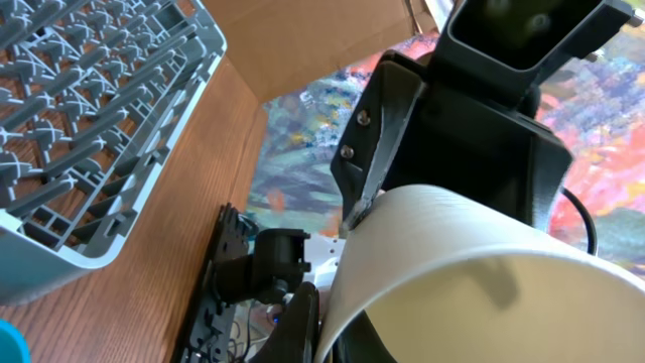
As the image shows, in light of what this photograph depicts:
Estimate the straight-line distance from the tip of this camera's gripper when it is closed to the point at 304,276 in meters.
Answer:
0.32

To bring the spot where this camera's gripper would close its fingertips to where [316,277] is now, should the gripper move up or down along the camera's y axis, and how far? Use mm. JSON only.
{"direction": "down", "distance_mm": 84}

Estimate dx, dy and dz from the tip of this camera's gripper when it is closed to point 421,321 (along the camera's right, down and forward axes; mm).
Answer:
(37, 17, 24)

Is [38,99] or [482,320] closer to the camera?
[482,320]

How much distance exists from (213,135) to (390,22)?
0.47 meters

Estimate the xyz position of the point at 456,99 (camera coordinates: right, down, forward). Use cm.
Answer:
(6.2, -3.9, 15.3)

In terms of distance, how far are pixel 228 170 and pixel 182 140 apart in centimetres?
11.4

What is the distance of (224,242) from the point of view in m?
0.53

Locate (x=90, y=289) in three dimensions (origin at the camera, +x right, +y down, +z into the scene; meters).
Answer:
(-0.246, 0.114, 0.342)

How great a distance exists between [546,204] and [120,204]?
0.35 m

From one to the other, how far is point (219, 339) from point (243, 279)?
0.10 meters

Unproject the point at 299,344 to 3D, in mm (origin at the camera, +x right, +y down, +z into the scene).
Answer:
(-4, 30, 60)

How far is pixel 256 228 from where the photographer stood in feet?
1.99

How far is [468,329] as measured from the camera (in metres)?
0.11

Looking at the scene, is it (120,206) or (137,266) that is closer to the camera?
(120,206)

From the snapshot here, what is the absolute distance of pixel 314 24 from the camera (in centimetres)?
74.5

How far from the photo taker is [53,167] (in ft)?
1.10

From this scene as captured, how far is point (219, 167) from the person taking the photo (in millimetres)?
619

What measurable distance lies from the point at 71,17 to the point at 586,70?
1.05 metres

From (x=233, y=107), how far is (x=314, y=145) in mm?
303

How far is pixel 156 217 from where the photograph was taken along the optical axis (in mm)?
451

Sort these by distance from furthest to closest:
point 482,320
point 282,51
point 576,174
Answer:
1. point 576,174
2. point 282,51
3. point 482,320

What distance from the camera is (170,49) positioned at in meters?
0.54

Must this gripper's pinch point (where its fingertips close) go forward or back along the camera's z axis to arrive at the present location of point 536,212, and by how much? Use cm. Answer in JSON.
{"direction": "forward", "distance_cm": 3.4}

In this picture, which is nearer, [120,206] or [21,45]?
[120,206]

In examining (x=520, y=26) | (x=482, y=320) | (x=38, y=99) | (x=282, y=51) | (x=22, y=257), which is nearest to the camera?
(x=482, y=320)

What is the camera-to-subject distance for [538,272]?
0.10m
